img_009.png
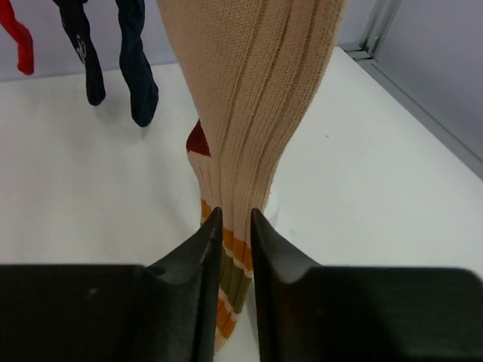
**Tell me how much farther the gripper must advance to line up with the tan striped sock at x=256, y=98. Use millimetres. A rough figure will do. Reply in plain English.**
Approx. 10 mm.

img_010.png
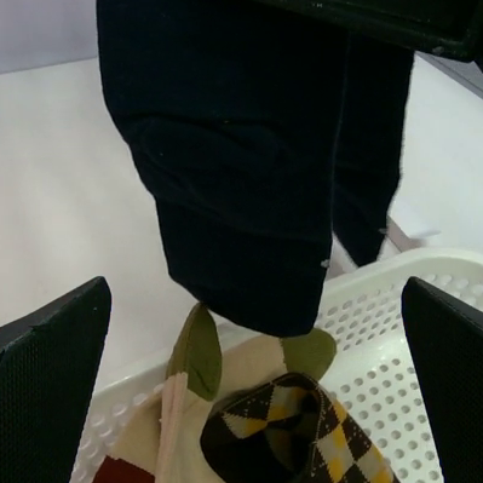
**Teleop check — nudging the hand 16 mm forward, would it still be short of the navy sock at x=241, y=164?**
Yes

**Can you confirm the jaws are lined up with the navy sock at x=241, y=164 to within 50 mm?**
Yes

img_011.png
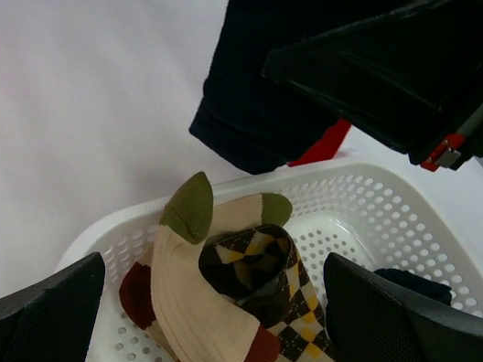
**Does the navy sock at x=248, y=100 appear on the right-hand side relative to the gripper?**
Yes

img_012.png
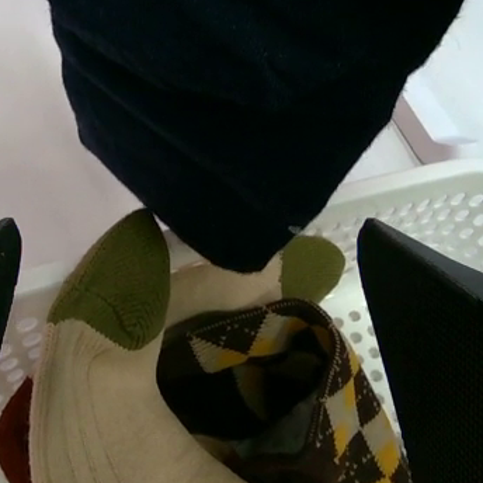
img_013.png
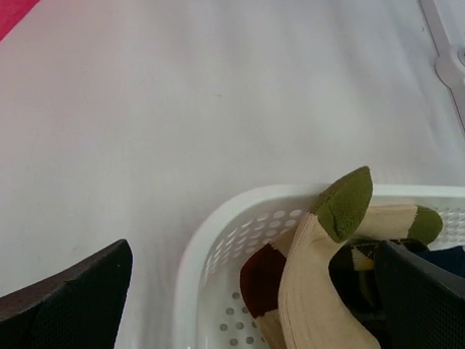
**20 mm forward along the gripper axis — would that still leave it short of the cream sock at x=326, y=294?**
Yes

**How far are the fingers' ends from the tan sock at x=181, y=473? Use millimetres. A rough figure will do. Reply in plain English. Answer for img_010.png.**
Something like 140 mm.

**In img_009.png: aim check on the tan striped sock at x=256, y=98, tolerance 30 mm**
No

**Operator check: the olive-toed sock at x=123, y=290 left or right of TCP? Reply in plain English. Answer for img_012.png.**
left

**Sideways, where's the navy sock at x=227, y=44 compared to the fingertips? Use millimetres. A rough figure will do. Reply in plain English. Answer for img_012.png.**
Roughly 8 mm to the right for the navy sock at x=227, y=44.

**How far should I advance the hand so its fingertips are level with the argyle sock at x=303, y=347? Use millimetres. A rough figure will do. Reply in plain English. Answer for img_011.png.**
Something like 26 mm.

